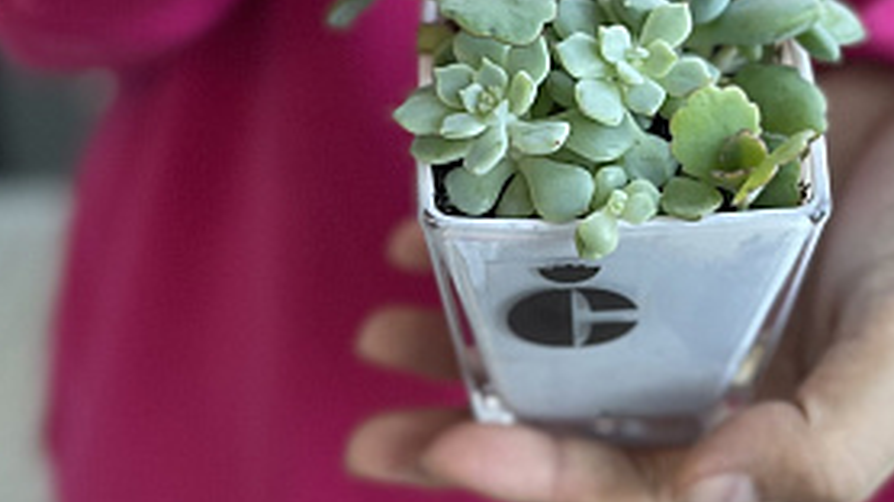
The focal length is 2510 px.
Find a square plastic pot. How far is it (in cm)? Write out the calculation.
Position in the image: (622, 313)
Edges: (451, 333), (795, 291)
Size in pixels = √((795 - 451)² + (333 - 291)²) = 347 px
Real size ≈ 6.3 cm
Distance from the camera = focal length · real size / size in pixels = 2510 · 6.3 / 347 = 45.6 cm
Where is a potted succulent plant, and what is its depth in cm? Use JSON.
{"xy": [606, 117], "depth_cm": 40.7}
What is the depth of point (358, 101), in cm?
57.3
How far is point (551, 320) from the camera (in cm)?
45.3
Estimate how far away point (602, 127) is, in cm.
41.4
